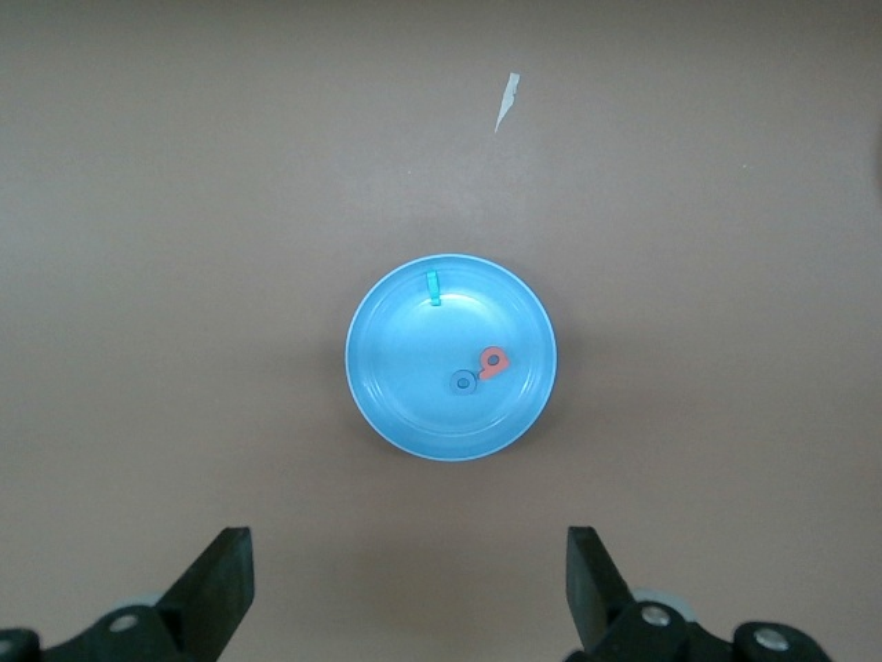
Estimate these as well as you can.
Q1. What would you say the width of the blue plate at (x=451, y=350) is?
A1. 7.8 in.

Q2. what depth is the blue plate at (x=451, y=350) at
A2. 20.4 in.

